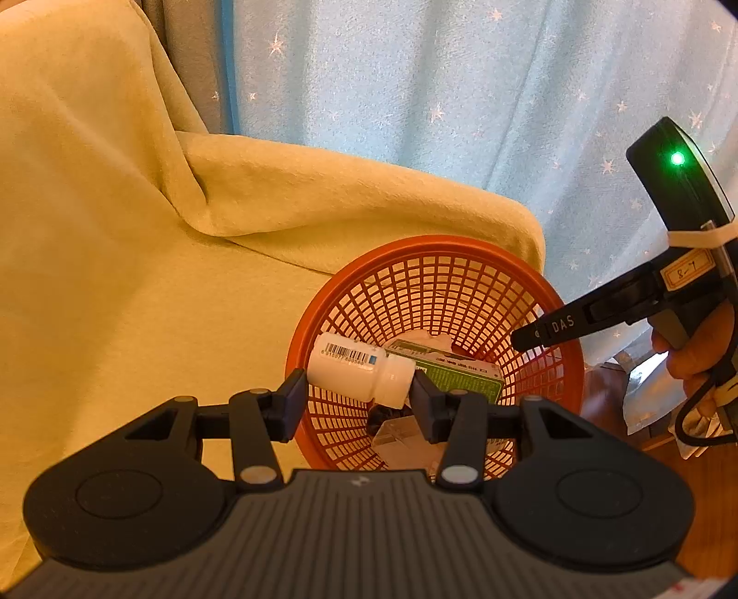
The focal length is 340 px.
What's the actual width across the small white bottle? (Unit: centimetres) 2.3
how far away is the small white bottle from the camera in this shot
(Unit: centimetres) 13.5
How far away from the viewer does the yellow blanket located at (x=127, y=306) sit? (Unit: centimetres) 42.0
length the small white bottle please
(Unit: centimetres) 4.2
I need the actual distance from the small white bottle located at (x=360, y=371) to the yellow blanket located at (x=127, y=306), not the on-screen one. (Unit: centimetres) 45.3
